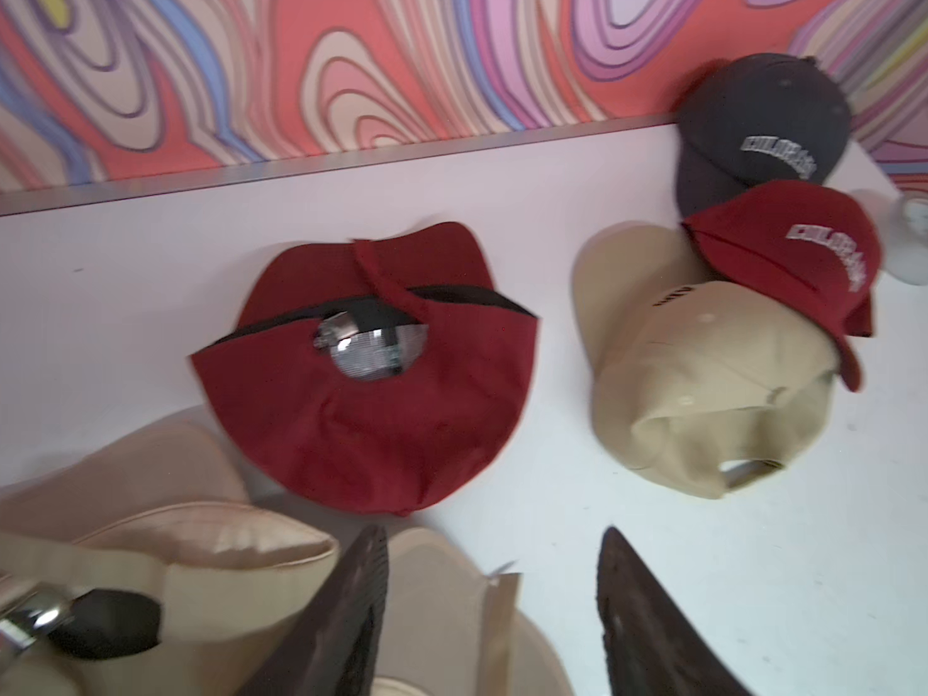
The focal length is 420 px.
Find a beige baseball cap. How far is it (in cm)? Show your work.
Location: (713, 367)
Endpoints: (619, 460), (740, 285)
Span in pixels = sqrt((740 - 619)^2 + (460 - 285)^2) = 213 px
Real span: about 15.7 cm
Distance = focal length * real span / span in pixels = 420 * 15.7 / 213 = 31.0 cm
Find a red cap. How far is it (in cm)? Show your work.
Location: (381, 445)
Endpoints: (252, 460), (490, 278)
Span in pixels = sqrt((490 - 252)^2 + (460 - 278)^2) = 300 px
Real span: about 18.7 cm
Distance = focal length * real span / span in pixels = 420 * 18.7 / 300 = 26.2 cm
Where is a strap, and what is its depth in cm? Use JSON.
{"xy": [503, 584], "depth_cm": 29.3}
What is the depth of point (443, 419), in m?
0.31
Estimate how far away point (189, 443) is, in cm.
28.2
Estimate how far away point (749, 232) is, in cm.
39.8
